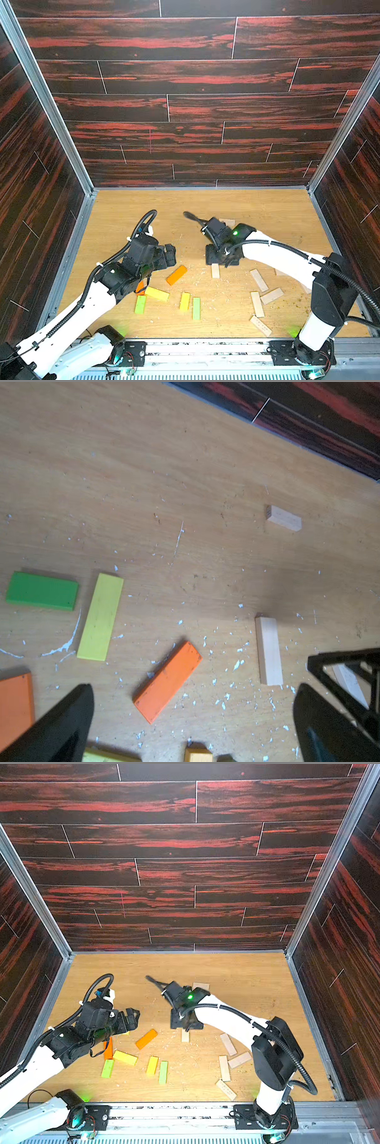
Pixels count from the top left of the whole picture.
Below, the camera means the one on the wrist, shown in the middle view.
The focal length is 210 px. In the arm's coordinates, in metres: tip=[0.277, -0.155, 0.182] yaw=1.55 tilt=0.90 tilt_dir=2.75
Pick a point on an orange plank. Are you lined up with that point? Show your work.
Orange plank: pixel (167, 681)
Where the gripper would land if it went straight down: (125, 671)
Error right in the image ≈ 0.046 m
Error up in the image ≈ -0.011 m
Image right, in the arm's axes = (cos(yaw), sin(yaw)) = (cos(1.55), sin(1.55)) = (0.021, 1.000)
Image up, in the arm's axes = (-sin(yaw), cos(yaw)) = (-1.000, 0.021)
Move = error right × image right + error up × image up = 0.046 × (0.021, 1.000) + (-0.011) × (-1.000, 0.021) = (0.012, 0.046) m
Target = tip + move = (0.277, -0.155) + (0.012, 0.046) = (0.289, -0.109) m
Length of the move = √(0.012² + 0.046²) = 0.048 m
Lined up (within 0.02 m)? 0.048 ≥ 0.02, so no
